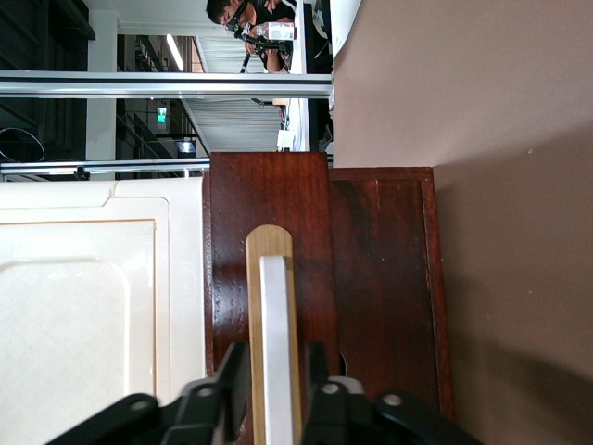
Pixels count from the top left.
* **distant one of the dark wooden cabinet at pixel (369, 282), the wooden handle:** dark wooden cabinet
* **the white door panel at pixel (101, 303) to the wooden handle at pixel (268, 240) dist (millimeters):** 173
